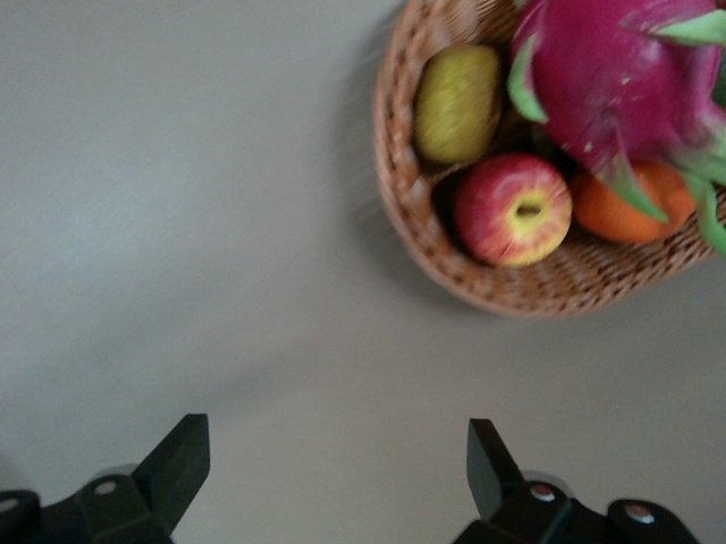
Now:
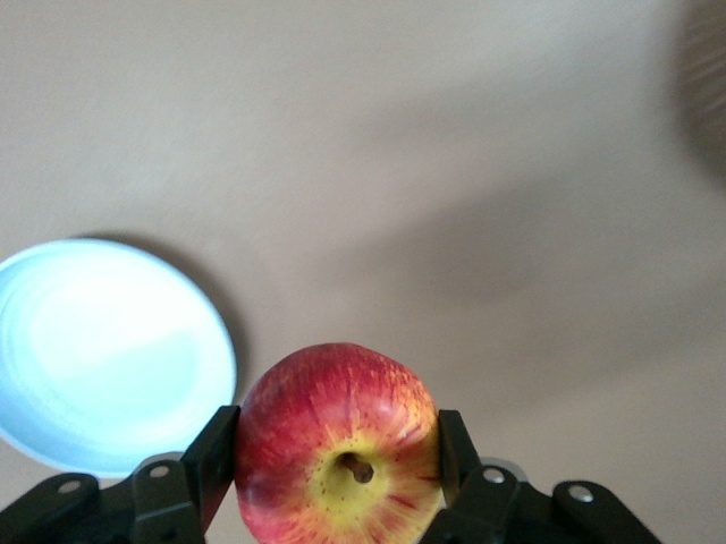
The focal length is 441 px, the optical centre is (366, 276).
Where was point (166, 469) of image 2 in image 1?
on the gripper
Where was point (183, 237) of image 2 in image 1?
out of view
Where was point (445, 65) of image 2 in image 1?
[102, 247]
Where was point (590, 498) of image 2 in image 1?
on the gripper
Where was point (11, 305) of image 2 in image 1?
out of view
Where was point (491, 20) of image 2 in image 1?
[134, 200]
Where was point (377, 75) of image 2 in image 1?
[37, 267]
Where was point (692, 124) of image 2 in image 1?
[375, 255]
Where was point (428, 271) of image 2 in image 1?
[153, 425]
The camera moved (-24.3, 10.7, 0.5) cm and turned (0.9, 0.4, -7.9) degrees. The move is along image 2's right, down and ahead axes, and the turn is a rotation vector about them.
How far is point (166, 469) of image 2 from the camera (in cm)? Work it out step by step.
Match in image 1: it moves with the camera, so can't triangulate
Depth ≈ 11.1 cm
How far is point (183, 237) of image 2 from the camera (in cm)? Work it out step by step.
Match in image 1: out of view, so can't triangulate
Depth ≈ 33.0 cm
